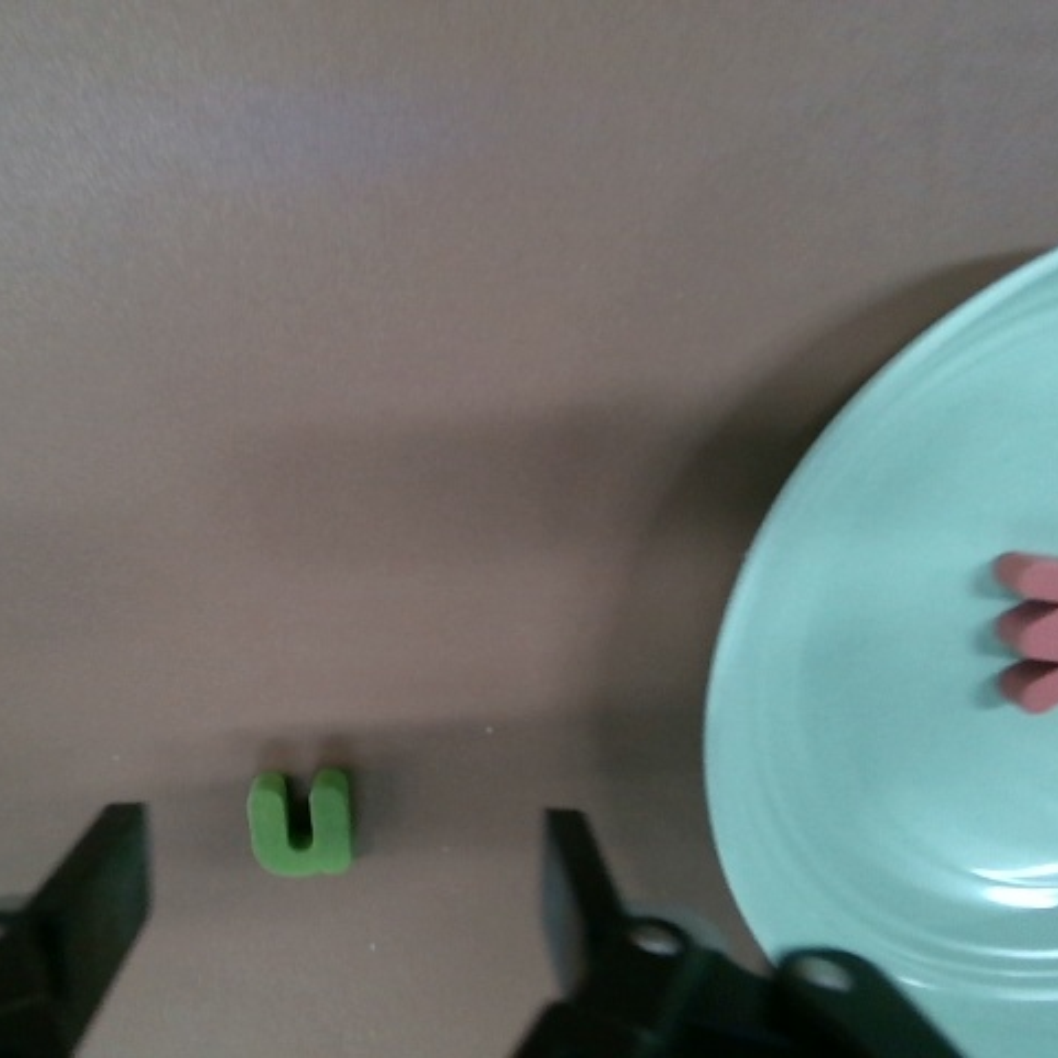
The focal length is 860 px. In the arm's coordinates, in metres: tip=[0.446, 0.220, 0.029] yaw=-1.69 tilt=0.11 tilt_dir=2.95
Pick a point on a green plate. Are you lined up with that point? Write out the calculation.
Green plate: pixel (889, 794)
Spot straight below the gripper: (360, 750)
Error right in the picture ≈ 0.124 m
Error up in the picture ≈ -0.009 m
Picture right, in the arm's axes = (cos(yaw), sin(yaw)) = (cos(-1.69), sin(-1.69)) = (-0.119, -0.993)
Picture up, in the arm's axes = (-sin(yaw), cos(yaw)) = (0.993, -0.119)
Move = error right × picture right + error up × picture up = 0.124 × (-0.119, -0.993) + (-0.009) × (0.993, -0.119) = (-0.024, -0.122) m
Target = tip + move = (0.446, 0.220) + (-0.024, -0.122) = (0.422, 0.098) m
Length of the move = √((-0.024)² + (-0.122)²) = 0.124 m
Lined up (within 0.02 m)? 0.124 ≥ 0.02, so no
